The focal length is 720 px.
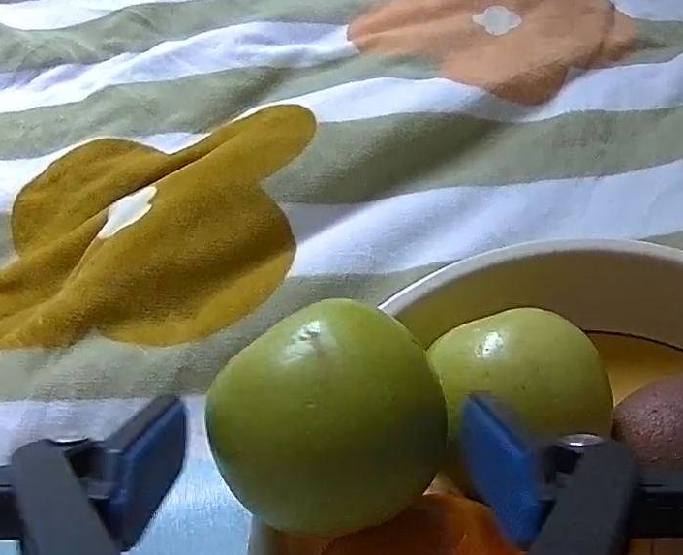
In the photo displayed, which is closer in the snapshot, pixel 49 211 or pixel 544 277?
pixel 544 277

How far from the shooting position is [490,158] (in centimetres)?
56.8

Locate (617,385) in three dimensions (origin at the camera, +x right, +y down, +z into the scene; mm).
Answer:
(91, 36, 225)

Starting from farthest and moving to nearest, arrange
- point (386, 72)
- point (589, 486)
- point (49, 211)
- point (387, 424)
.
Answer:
point (386, 72) > point (49, 211) > point (387, 424) > point (589, 486)

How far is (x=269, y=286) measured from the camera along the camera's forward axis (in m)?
0.485

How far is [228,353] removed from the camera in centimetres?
45.0

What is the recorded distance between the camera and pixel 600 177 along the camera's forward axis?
557 millimetres

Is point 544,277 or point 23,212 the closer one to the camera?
point 544,277

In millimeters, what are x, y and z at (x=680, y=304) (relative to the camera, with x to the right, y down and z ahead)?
(114, 10, 223)

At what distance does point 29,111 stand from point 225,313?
0.330 meters

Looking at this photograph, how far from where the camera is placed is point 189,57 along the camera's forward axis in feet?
2.182

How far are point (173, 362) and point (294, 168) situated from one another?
0.576 ft

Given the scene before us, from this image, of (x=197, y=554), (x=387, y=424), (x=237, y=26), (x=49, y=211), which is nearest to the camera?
(x=387, y=424)

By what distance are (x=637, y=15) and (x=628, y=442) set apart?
2.170 feet

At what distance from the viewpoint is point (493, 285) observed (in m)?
0.224

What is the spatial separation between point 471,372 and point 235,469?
67 mm

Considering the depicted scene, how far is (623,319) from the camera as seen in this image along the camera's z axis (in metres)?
0.230

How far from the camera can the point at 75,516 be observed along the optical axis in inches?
3.24

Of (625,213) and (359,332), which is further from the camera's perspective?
(625,213)

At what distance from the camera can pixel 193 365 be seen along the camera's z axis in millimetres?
445

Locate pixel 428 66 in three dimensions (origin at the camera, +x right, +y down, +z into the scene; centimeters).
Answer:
(8.0, -19.1, 63.4)

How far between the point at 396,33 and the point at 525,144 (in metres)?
0.193

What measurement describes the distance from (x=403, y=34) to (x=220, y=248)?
31.5cm
